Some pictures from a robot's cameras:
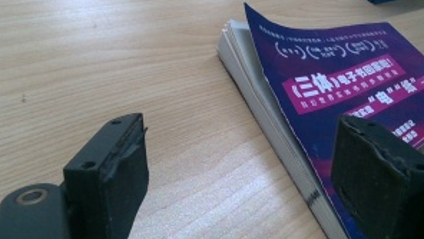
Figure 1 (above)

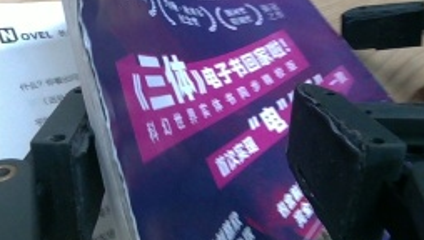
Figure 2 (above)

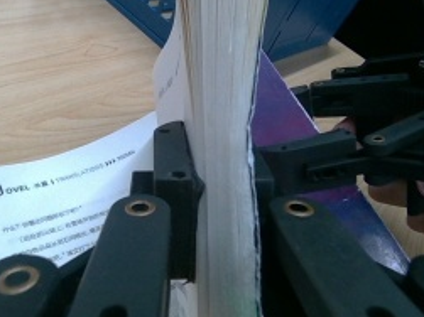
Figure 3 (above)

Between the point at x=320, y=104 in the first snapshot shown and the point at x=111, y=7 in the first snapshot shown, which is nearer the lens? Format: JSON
{"estimate": "point at x=320, y=104 in the first snapshot shown"}
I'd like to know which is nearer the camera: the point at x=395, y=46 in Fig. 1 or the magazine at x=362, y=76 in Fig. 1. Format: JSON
{"estimate": "magazine at x=362, y=76 in Fig. 1"}
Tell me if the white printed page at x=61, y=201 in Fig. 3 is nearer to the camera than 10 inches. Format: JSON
{"estimate": true}
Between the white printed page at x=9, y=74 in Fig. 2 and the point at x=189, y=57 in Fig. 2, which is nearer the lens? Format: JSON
{"estimate": "white printed page at x=9, y=74 in Fig. 2"}
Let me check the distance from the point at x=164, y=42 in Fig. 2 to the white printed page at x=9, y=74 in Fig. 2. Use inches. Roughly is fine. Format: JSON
{"estimate_in": 2}
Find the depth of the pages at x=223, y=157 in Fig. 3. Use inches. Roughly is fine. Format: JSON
{"estimate_in": 3}
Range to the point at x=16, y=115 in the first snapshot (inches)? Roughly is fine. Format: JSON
{"estimate_in": 7}
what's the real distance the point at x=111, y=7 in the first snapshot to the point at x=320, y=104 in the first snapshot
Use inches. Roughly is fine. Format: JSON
{"estimate_in": 7}
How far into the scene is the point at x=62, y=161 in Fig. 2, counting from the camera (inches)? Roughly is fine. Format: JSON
{"estimate_in": 3}
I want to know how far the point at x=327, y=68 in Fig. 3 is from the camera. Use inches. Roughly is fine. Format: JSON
{"estimate_in": 17}
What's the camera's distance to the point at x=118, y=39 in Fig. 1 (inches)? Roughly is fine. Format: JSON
{"estimate_in": 9}
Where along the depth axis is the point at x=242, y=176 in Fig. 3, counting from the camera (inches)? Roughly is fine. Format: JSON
{"estimate_in": 3}
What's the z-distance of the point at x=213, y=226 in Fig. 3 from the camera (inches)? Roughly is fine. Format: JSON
{"estimate_in": 3}
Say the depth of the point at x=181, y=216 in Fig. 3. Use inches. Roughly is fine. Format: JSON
{"estimate_in": 3}
